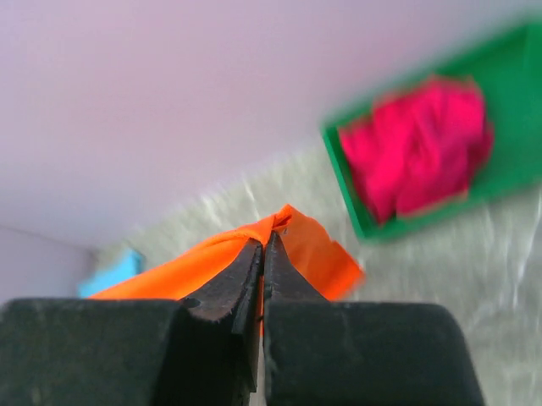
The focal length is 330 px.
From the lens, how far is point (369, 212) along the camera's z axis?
57.0 cm

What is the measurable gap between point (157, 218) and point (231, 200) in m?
0.245

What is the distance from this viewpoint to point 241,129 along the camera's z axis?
64.1 cm

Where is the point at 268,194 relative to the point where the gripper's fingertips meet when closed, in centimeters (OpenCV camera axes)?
(-1.6, -3.4, 57.1)

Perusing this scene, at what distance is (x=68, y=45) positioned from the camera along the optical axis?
17.82 inches

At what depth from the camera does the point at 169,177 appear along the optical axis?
2.419ft

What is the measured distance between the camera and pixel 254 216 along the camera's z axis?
0.718 m

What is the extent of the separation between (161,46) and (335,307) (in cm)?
52.6

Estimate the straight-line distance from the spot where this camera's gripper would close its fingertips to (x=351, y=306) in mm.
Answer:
117

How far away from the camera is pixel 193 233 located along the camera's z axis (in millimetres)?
795

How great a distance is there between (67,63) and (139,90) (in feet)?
0.332

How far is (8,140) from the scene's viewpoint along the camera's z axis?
58.4cm

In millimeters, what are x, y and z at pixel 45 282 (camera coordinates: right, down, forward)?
(-609, 214, 862)

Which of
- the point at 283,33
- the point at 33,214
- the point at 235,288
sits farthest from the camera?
the point at 33,214

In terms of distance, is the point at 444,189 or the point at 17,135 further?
the point at 17,135

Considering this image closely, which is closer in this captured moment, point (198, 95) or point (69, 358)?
point (69, 358)

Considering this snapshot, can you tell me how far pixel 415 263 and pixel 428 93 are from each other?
0.279m

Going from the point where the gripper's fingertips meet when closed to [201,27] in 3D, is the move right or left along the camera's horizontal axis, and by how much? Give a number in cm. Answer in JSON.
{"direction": "left", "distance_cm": 10.0}

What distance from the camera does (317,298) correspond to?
80 mm

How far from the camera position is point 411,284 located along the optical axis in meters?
0.513

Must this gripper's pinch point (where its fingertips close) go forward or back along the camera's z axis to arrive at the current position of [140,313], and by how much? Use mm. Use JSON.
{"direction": "back", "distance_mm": 116}

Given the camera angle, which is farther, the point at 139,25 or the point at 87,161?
the point at 87,161

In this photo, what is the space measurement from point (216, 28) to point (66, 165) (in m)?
0.426

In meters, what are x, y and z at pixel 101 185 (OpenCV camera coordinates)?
(-0.391, -0.035, 0.732)

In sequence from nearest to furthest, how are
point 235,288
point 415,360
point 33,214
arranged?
1. point 415,360
2. point 235,288
3. point 33,214

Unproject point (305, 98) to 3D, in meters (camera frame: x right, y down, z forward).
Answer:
(0.049, -0.185, 0.596)

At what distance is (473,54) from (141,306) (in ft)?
2.164
